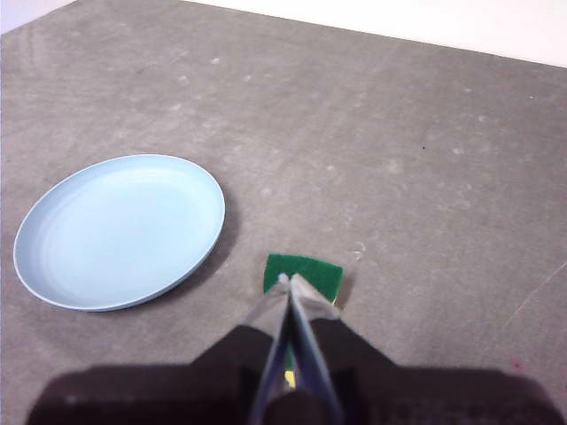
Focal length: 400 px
| range to the spot at pixel (487, 266) | 0.380 m |
| the spot at pixel (297, 147) depth estimate | 0.509 m |
| deeper of the spot at pixel (207, 78) and the spot at pixel (112, 127) | the spot at pixel (207, 78) |
